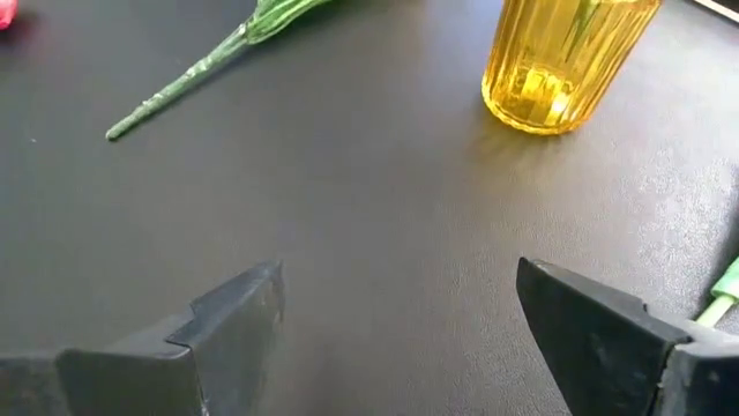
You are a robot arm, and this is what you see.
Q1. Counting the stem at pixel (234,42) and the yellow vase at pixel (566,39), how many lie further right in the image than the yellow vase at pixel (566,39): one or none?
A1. none

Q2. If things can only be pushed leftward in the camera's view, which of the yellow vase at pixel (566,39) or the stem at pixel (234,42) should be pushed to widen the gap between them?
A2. the stem

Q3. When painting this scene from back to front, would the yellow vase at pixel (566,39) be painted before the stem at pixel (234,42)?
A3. no

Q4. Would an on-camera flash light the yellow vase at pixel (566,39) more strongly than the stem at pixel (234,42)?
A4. yes

